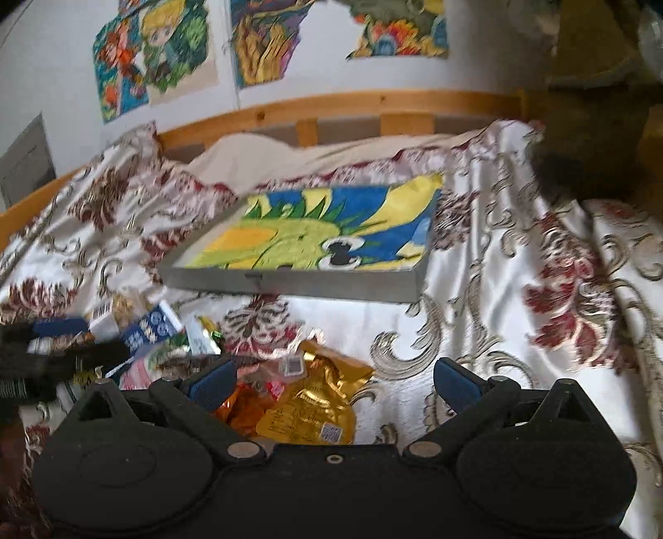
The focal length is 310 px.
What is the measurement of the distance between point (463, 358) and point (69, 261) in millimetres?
626

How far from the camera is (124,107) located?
2.295ft

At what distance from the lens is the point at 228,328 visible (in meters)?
0.30

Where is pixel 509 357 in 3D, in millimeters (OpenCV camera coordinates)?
(142, 58, 221)

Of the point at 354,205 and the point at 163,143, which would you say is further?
the point at 163,143

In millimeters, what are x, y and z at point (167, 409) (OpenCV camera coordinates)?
(-44, 32, 68)

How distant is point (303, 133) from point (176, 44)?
1.626 ft

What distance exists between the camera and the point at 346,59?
57.9 cm

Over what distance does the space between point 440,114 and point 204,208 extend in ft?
1.73

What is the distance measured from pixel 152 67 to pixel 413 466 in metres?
1.04

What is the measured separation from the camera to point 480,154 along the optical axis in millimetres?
457

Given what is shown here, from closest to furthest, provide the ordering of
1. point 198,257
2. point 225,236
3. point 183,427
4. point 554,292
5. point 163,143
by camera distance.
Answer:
point 183,427
point 554,292
point 198,257
point 225,236
point 163,143

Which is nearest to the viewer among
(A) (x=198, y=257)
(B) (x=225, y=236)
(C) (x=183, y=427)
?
(C) (x=183, y=427)

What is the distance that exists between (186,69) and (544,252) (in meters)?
0.92

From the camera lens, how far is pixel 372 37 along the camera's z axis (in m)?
0.54

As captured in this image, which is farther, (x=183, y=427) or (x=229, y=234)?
(x=229, y=234)

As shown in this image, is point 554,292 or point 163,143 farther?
point 163,143

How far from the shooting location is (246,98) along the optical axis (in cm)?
66.7

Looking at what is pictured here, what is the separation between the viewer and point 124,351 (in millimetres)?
258

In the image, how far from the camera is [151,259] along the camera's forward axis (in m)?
0.44

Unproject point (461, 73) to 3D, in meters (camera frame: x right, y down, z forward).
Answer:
(0.289, -0.490, 0.546)

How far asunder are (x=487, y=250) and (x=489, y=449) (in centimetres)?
30.1

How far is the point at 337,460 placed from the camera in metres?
0.06
